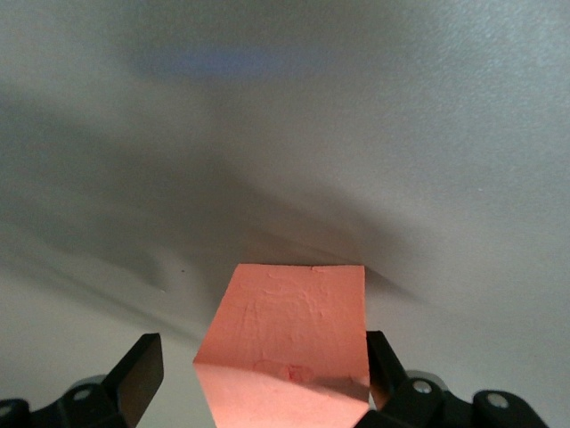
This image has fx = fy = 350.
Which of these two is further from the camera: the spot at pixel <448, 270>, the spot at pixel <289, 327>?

The spot at pixel <448, 270>.

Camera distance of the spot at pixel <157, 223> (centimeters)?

17.5 cm.

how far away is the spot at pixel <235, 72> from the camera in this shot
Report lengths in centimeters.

13.1 cm.

